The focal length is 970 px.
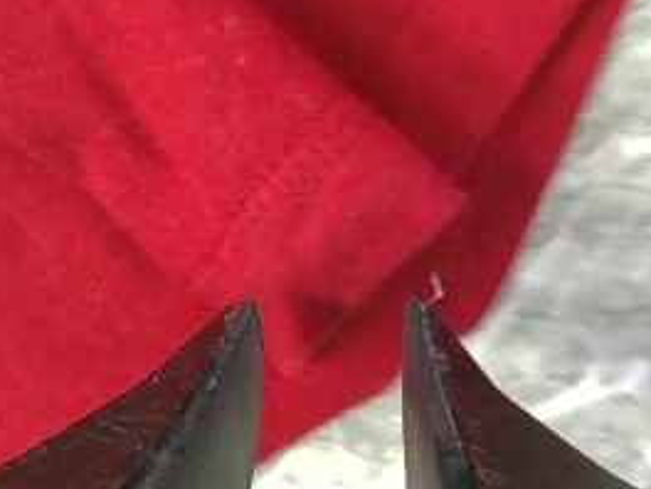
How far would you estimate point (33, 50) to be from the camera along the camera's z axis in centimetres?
17.1

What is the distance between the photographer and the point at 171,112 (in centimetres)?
16.6

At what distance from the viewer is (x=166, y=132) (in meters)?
0.17

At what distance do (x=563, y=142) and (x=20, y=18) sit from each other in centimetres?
10.1

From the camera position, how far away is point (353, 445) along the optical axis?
210 millimetres

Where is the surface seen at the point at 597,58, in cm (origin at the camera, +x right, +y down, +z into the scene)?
(5.0, -3.4, 17.6)

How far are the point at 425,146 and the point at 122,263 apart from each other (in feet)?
0.22

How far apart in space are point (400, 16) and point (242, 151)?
1.60 inches

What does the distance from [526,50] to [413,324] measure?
67 millimetres

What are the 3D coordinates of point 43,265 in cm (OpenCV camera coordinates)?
(-5.8, 0.4, 20.2)

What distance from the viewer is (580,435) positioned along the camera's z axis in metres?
0.20

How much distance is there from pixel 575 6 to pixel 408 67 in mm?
32

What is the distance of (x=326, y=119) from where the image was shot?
161 millimetres

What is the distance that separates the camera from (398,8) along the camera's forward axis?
0.18 metres

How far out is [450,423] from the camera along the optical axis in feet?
0.32

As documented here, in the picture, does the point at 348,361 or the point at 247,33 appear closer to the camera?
the point at 247,33

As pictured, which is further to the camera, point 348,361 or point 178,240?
point 348,361

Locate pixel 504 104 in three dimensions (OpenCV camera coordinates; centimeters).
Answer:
(3.3, -2.6, 18.0)

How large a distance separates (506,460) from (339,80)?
0.302 feet

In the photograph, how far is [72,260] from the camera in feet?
0.66
